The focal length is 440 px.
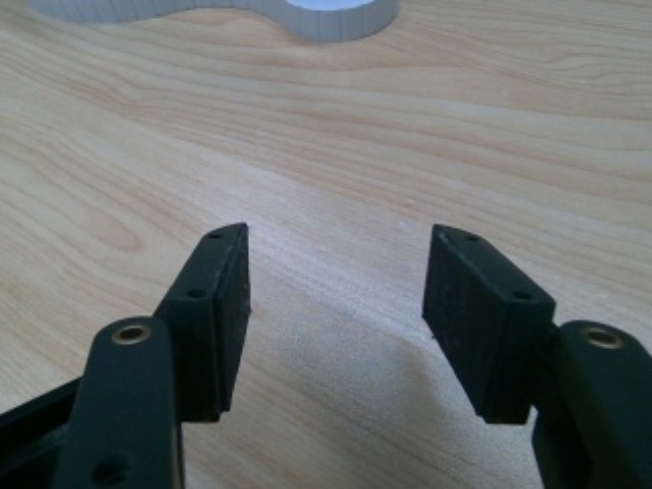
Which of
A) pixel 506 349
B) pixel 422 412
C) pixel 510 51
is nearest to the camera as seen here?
pixel 506 349

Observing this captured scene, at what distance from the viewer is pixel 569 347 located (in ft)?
0.217

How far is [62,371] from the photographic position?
0.121 metres

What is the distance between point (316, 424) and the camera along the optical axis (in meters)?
0.110

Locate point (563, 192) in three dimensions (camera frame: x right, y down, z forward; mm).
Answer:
(77, -17, 148)

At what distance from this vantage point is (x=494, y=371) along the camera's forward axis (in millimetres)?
75

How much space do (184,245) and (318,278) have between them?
0.046 meters

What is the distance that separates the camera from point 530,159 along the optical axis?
15.7cm

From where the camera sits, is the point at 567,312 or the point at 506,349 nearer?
the point at 506,349

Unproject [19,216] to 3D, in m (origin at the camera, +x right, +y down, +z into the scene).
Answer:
(-0.111, -0.010, 0.153)

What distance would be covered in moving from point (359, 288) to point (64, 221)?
4.18 inches

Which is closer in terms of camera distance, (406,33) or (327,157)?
(327,157)

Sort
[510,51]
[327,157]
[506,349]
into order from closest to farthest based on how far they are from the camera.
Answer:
[506,349], [327,157], [510,51]

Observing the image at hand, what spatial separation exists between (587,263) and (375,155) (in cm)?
7.5

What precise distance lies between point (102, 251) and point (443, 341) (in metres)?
0.111

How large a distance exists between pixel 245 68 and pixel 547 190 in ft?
0.436

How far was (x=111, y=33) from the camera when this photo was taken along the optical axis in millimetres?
219

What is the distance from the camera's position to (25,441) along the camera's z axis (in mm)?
60

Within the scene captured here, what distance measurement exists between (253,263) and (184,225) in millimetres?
30

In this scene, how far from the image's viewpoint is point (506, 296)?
0.072 m

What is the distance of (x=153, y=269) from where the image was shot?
138mm

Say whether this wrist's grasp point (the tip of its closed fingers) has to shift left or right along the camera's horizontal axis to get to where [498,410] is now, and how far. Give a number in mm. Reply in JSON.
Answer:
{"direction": "right", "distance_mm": 27}

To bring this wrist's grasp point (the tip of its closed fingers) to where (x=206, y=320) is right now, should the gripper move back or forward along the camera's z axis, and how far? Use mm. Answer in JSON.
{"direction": "back", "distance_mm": 42}

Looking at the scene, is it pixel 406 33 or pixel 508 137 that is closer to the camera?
pixel 508 137

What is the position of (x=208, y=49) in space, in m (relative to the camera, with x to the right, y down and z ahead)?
(-0.055, -0.092, 0.205)

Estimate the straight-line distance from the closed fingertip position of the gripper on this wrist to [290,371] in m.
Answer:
0.031

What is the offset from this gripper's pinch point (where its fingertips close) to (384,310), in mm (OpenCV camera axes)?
(14, 12, 15)
